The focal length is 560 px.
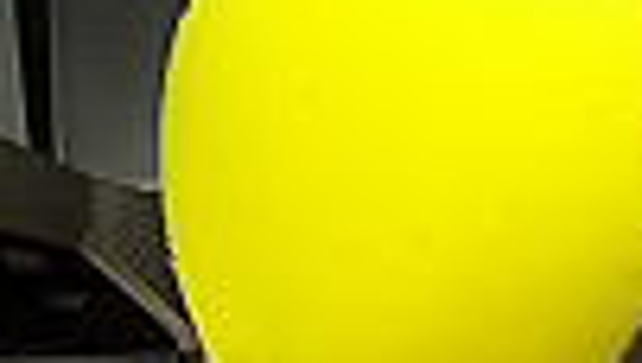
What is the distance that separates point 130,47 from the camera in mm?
459

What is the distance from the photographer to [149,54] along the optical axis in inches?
17.89

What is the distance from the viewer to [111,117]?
453mm

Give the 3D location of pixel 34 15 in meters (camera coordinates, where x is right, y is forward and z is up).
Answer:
(-0.254, 0.460, 0.148)

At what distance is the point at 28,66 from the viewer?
17.40 inches

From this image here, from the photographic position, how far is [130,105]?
17.80 inches

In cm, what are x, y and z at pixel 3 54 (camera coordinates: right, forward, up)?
(-27.0, 43.8, 10.9)

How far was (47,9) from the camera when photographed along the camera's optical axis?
473 millimetres

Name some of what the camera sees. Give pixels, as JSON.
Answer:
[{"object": "sponge", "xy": [454, 156]}]

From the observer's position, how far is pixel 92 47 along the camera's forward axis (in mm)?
466

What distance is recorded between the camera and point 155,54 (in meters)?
0.453
